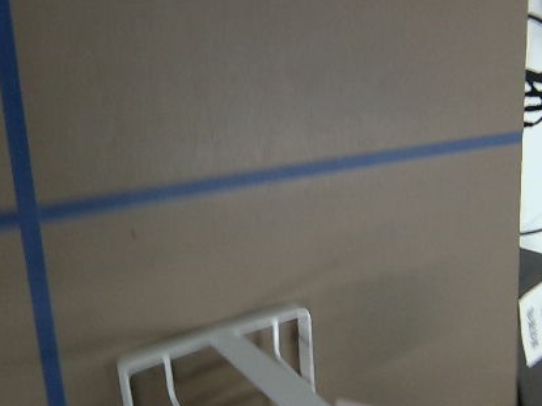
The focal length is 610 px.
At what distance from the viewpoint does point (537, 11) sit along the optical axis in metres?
0.631

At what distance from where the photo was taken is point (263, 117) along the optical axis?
384 millimetres

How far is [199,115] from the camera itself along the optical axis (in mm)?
361

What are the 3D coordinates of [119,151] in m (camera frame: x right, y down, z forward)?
(-0.086, -0.029, 0.339)

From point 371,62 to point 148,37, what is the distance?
0.532 ft

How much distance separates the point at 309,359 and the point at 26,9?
0.938 feet

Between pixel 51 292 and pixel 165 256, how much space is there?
6.9cm

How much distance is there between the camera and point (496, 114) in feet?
1.627

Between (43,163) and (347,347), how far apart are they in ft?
0.849

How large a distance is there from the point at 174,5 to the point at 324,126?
12.9 centimetres

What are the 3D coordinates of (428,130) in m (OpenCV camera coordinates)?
(0.118, -0.055, 0.460)

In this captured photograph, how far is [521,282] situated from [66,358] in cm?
45.6

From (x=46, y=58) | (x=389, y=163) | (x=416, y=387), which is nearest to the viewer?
(x=46, y=58)

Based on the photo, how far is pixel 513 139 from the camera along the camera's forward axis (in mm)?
512

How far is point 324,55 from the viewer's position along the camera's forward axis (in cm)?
39.9

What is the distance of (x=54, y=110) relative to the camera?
31.6cm

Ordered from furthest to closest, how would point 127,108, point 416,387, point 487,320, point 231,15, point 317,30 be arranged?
point 487,320
point 416,387
point 317,30
point 231,15
point 127,108

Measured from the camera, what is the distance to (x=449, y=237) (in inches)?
19.41

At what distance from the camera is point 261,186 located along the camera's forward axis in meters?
0.392

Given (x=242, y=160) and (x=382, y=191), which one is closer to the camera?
(x=242, y=160)

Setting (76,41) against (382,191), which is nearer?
(76,41)

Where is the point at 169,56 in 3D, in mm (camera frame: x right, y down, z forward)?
(-58, -84, 344)

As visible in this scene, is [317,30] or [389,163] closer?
[317,30]
